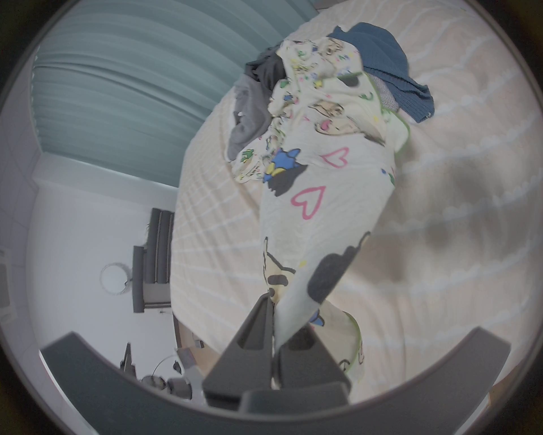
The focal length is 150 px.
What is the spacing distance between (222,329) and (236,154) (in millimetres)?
548

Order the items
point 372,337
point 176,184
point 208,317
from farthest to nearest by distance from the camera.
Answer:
point 176,184, point 208,317, point 372,337

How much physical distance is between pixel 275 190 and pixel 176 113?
1715 mm

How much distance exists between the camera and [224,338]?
348 millimetres

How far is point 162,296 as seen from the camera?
6.422 feet

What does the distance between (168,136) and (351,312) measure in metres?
2.074

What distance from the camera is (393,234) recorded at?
0.497ft

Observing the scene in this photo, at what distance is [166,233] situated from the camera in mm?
2086

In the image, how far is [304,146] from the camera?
0.323 feet

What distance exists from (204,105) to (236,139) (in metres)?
1.220

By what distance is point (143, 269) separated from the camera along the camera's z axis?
168.6 centimetres

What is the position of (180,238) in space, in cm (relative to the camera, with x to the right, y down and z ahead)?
(-54.5, 12.3, 79.3)

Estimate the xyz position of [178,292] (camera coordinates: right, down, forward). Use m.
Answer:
(-0.535, 0.433, 0.699)

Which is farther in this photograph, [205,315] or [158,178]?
[158,178]

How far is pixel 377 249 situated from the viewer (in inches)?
6.39

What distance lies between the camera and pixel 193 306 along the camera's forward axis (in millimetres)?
515

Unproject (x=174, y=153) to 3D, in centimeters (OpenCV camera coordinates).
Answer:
(-128.0, -85.4, 164.0)

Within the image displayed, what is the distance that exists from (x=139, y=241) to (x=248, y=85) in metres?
2.761

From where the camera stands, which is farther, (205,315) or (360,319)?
(205,315)

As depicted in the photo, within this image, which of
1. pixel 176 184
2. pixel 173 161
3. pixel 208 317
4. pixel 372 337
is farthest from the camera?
pixel 176 184

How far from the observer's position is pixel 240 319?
1.036ft

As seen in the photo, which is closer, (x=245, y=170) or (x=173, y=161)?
(x=245, y=170)

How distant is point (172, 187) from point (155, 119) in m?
1.462
